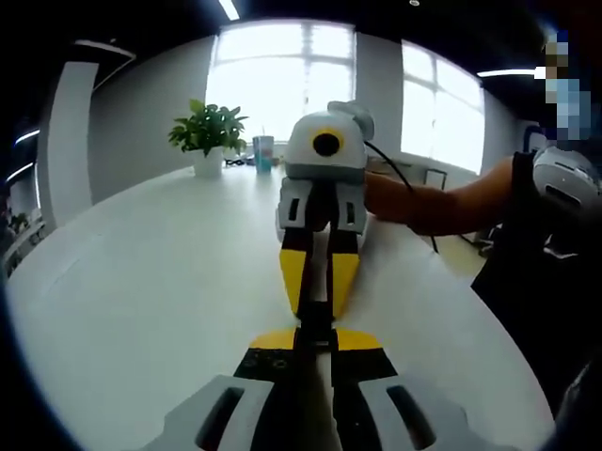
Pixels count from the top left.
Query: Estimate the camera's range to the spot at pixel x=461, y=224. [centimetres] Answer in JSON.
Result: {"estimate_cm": 29.9}
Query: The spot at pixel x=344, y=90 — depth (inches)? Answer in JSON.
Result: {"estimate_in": 72.5}
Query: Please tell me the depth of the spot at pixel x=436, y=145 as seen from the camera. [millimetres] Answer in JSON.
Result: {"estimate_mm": 2069}
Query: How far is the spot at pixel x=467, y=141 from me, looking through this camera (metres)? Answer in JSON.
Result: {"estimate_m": 2.011}
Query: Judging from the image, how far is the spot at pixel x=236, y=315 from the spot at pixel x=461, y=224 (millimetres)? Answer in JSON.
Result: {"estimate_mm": 389}
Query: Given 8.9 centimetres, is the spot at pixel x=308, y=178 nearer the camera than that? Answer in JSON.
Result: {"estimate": false}
